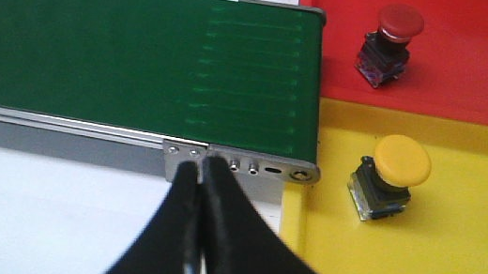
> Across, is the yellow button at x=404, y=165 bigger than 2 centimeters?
yes
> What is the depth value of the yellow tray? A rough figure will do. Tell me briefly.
It's roughly 35 centimeters from the lens.
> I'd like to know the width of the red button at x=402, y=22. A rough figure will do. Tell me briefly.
About 4 centimeters, judging by the image.
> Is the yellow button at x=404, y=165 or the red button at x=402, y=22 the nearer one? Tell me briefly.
The yellow button is closer.
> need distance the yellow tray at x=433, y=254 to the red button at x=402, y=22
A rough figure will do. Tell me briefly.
18 centimeters or so.
